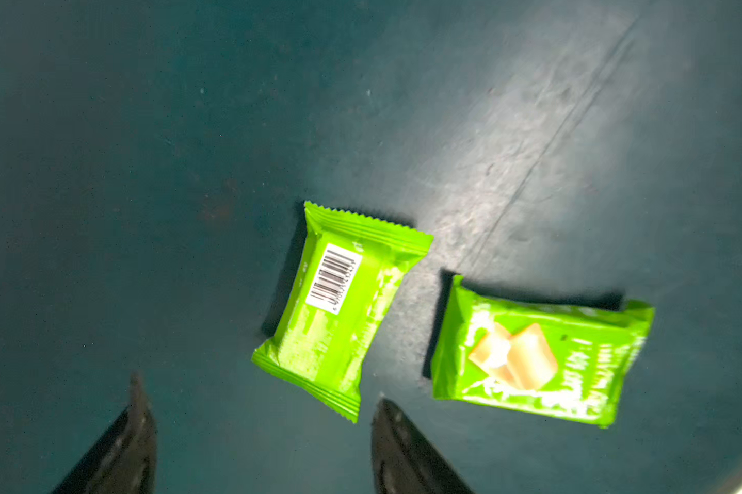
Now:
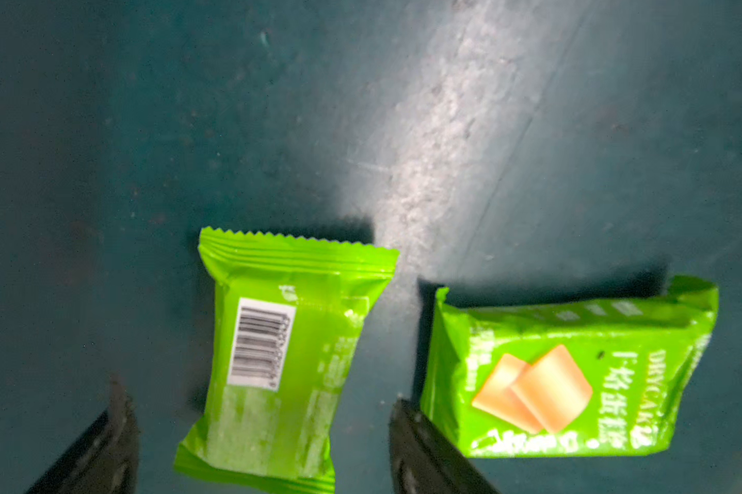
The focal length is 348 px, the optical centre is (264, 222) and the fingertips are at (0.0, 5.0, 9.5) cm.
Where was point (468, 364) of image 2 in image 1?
[469, 325]
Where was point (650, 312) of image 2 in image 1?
[603, 315]
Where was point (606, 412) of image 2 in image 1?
[567, 385]
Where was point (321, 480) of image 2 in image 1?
[351, 397]
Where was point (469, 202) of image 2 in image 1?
[484, 218]
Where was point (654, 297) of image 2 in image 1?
[610, 310]
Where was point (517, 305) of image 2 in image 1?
[511, 299]
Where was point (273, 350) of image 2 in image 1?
[340, 284]
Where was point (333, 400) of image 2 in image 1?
[373, 329]
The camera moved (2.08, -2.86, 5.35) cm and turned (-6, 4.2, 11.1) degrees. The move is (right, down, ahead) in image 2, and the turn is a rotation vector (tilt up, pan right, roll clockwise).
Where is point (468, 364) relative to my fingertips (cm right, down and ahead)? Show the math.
Match in image 1: (469, 325)
Lens distortion: small
Without the rotation = (469, 325) rotated by (6, -4.2, -11.1) degrees = (444, 247)
Parallax in y = 247 − 364 = -117 px
Pixels from centre = 247 − 222 = 25 px
Depth = (focal length × move down − pixels from centre × move ahead) / parallax = (348 × (-2.86) − 25 × 5.35) / (-117) = (-995.28 − 133.75) / (-117) = -1129.03 / (-117) = 9.6 cm
Right of the camera ≈ 5.7 cm
Down from the camera ≈ 3.7 cm
Offset = (right, down, depth) − fingertips = (5.7, 3.7, 9.6) − (0.0, 5.0, 9.5) = (5.7, -1.3, 0.1) cm
Would closing now pinch that exact spot? no
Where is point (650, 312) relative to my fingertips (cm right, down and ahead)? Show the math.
Match in image 1: (603, 315)
Lens distortion: small
Without the rotation = (603, 315) rotated by (6, -4.2, -11.1) degrees = (560, 213)
Parallax in y = 213 − 312 = -99 px
Pixels from centre = 213 − 222 = -9 px
Depth = (focal length × move down − pixels from centre × move ahead) / parallax = (348 × (-2.86) − (-9) × 5.35) / (-99) = (-995.28 − (-48.15)) / (-99) = -947.13 / (-99) = 9.6 cm
Right of the camera ≈ 10.7 cm
Down from the camera ≈ 2.3 cm
Offset = (right, down, depth) − fingertips = (10.7, 2.3, 9.6) − (0.0, 5.0, 9.5) = (10.7, -2.7, 0.1) cm
Would closing now pinch that exact spot? no
